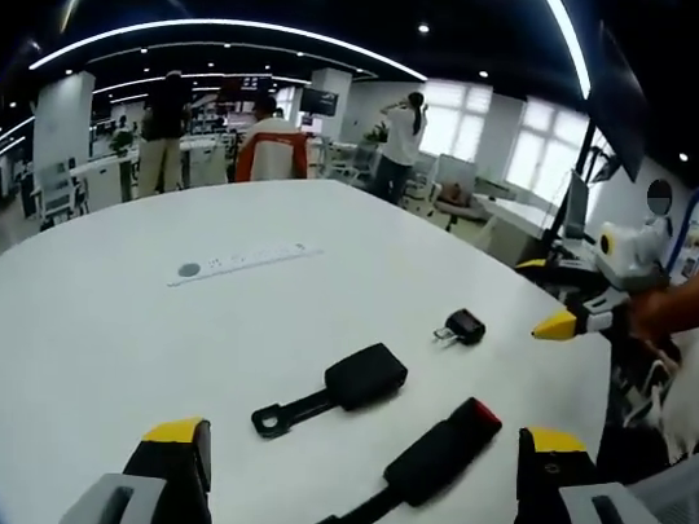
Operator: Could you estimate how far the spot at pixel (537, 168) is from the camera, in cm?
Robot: 354.7 centimetres
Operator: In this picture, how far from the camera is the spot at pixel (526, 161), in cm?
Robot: 367.4 centimetres
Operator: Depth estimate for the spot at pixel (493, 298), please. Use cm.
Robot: 49.5 centimetres
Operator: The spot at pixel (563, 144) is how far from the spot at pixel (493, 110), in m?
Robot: 1.378 metres
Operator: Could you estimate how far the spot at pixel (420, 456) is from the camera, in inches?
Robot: 6.7 inches
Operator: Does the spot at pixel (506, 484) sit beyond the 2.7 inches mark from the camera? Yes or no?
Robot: yes
